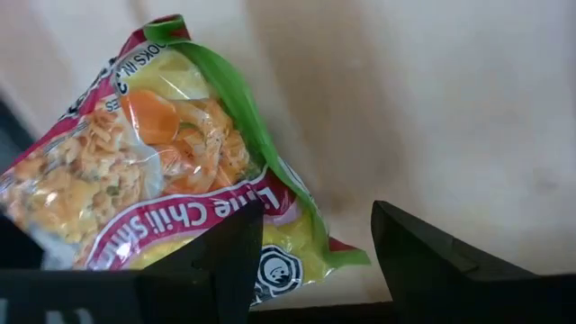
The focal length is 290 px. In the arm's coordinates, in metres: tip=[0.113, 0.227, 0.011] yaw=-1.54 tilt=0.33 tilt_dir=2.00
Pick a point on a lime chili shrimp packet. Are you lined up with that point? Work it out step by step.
Lime chili shrimp packet: at (155, 157)
Going straight down, the gripper lands at: (318, 213)
Offset right in the picture ≈ -0.053 m
Offset up in the picture ≈ 0.023 m
Picture right, in the arm's axes = (cos(yaw), sin(yaw)) = (cos(-1.54), sin(-1.54)) = (0.031, -1.000)
Picture up, in the arm's axes = (-sin(yaw), cos(yaw)) = (1.000, 0.031)
Move = offset right · picture right + offset up · picture up = -0.053 · (0.031, -1.000) + 0.023 · (1.000, 0.031) = (0.021, 0.054) m
New position = tip + move = (0.113, 0.227) + (0.021, 0.054) = (0.134, 0.281) m
Distance to move = √(0.021² + 0.054²) = 0.058 m
Lined up (within 0.02 m)? 0.058 ≥ 0.02, so no
